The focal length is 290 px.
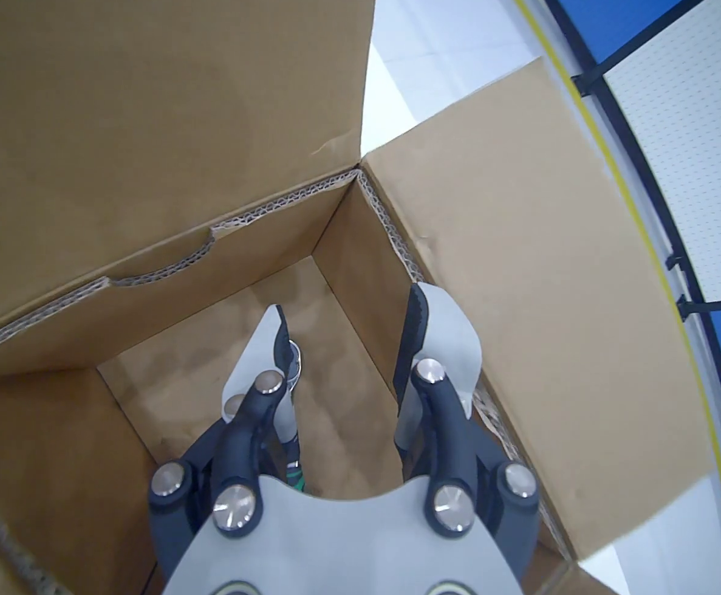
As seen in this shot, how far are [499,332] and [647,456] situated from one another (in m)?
0.13

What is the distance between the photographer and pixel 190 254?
15.1 cm

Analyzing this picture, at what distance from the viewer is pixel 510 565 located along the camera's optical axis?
5.7 centimetres

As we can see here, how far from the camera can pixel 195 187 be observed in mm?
118

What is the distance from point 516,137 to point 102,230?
0.20m

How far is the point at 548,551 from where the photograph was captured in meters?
0.20

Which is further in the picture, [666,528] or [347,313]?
[666,528]

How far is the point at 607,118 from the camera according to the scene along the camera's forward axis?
1.61m

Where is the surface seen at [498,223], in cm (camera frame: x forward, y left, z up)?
(16.1, -7.6, 3.9)

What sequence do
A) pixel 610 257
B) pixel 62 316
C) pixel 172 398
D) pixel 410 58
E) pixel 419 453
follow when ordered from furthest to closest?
pixel 410 58 → pixel 172 398 → pixel 610 257 → pixel 62 316 → pixel 419 453

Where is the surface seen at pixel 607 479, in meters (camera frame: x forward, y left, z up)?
(0.172, -0.152, -0.112)

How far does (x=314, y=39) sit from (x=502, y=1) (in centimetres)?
233.3

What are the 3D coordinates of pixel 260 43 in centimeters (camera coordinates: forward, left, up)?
(8.6, 3.1, 7.8)

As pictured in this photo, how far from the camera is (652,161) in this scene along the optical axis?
4.899 ft

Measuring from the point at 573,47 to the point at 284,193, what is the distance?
2374 mm

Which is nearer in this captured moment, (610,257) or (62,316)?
(62,316)

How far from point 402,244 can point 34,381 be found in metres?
0.24

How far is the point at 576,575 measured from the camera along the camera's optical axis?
0.593 feet

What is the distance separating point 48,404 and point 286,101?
0.23m

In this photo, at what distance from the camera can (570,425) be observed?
0.17 m

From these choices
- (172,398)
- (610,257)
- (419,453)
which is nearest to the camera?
(419,453)

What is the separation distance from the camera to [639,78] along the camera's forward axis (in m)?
1.36

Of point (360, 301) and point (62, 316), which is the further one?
point (360, 301)
